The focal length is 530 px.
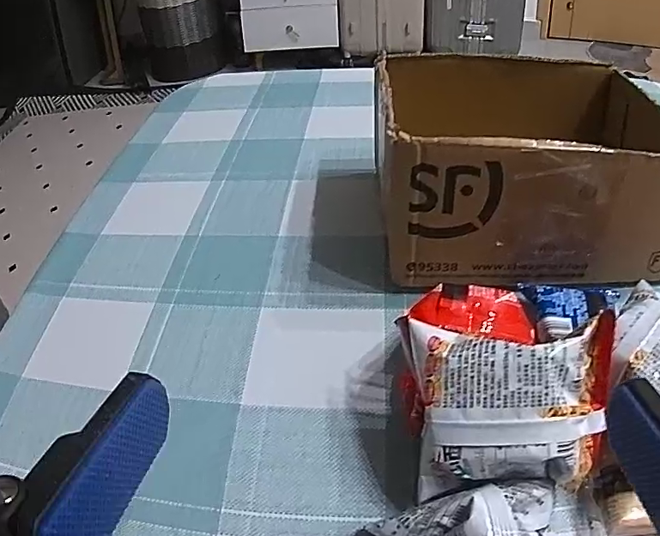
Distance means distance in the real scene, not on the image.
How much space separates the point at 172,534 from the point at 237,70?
1.909 metres

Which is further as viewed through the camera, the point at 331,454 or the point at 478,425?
the point at 331,454

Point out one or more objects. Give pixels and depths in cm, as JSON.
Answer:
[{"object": "checked tablecloth", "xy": [196, 237], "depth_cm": 39.8}, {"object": "open cardboard box", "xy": [537, 212], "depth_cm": 28.8}]

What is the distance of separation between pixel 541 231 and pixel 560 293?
0.039 m

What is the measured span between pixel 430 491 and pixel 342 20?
1.776 meters

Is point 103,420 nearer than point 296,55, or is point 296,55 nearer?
point 103,420

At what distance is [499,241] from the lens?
11.95 inches

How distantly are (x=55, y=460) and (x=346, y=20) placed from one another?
1858mm

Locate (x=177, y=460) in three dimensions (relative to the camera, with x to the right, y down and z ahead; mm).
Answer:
(-81, 100, 256)

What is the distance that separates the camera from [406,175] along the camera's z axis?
283 millimetres

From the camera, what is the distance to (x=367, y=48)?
69.66 inches

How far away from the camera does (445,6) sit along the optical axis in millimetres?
1629

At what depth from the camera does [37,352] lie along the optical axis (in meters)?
0.314

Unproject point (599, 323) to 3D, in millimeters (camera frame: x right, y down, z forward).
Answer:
(115, 26, 206)

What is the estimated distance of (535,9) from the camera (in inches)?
81.26

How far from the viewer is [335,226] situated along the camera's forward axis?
0.397 meters

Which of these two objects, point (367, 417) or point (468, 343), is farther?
point (367, 417)

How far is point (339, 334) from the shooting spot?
318mm
